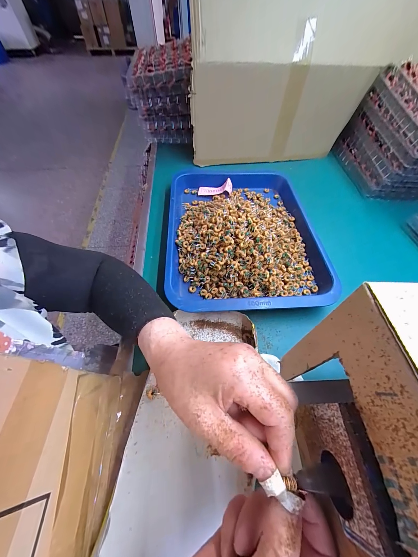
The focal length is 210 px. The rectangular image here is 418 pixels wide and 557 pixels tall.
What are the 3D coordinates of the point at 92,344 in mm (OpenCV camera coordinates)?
(-220, 125, 393)

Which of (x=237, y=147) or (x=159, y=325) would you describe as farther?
(x=237, y=147)

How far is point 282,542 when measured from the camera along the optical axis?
0.408 ft

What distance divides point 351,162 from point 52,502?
2.881ft

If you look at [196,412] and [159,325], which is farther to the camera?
[159,325]

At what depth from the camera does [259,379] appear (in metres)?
0.15

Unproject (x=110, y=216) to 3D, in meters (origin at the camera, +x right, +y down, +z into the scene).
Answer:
(-0.724, -0.455, 1.526)

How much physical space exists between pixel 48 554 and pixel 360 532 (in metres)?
0.23

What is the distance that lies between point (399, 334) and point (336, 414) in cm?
6.7

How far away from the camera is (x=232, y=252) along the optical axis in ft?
1.14

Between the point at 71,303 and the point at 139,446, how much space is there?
207mm

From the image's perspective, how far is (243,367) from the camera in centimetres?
14.6

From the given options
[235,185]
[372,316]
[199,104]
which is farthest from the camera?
[235,185]

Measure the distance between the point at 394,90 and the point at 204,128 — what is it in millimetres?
448

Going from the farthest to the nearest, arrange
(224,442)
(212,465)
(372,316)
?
(212,465)
(224,442)
(372,316)

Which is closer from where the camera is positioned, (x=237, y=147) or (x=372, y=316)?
(x=372, y=316)

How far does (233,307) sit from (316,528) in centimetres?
21.9

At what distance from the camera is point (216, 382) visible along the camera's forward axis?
0.15 meters

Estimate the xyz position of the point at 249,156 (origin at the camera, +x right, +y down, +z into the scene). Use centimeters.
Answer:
(12.0, -36.5, 62.3)

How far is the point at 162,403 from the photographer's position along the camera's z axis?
27.1cm

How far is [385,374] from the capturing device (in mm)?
111

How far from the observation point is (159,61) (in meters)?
0.53

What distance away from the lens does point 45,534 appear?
0.16 m
